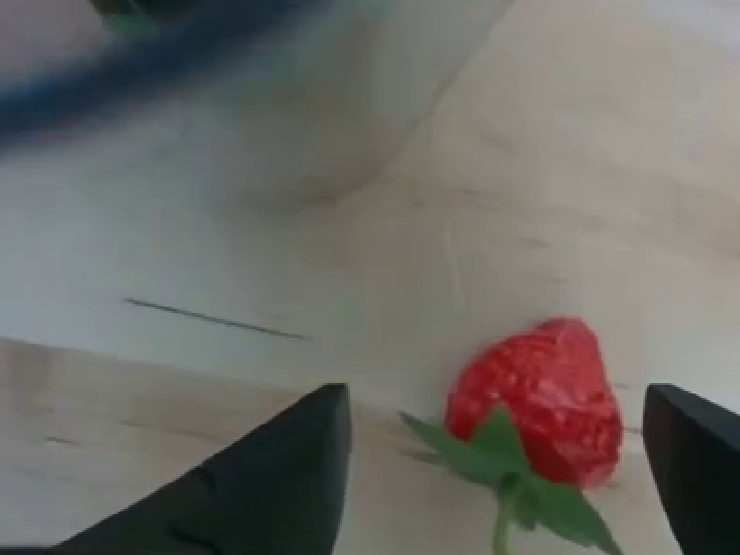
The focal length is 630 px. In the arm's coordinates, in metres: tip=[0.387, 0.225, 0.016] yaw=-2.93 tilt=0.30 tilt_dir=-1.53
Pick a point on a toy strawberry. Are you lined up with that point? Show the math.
Toy strawberry: pixel (541, 405)
Spot straight below the gripper: (509, 402)
Error right in the picture ≈ 0.006 m
Error up in the picture ≈ -0.001 m
Picture right, in the arm's axes = (cos(yaw), sin(yaw)) = (cos(-2.93), sin(-2.93)) = (-0.978, -0.210)
Picture up, in the arm's axes = (-sin(yaw), cos(yaw)) = (0.210, -0.978)
Move = error right × picture right + error up × picture up = 0.006 × (-0.978, -0.210) + (-0.001) × (0.210, -0.978) = (-0.006, 0.000) m
New position = tip + move = (0.387, 0.225) + (-0.006, 0.000) = (0.381, 0.225) m
Distance to move = √((-0.006)² + 0.000²) = 0.006 m
Lined up (within 0.02 m)? 0.006 < 0.02, so yes
